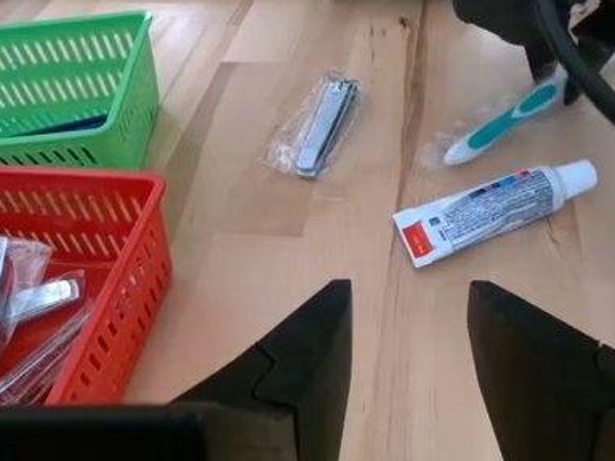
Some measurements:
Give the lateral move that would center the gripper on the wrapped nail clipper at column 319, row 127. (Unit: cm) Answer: My estimate is 3.8 cm left.
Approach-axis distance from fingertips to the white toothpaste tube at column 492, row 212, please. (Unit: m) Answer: 0.146 m from the fingertips.
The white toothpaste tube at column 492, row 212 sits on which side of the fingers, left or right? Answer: Right, that's it.
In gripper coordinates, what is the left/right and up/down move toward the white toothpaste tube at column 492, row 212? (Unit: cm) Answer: The gripper should go 5.2 cm right and 3.0 cm down.
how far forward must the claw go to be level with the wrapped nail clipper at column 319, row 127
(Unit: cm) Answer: I'd say 20.7 cm.
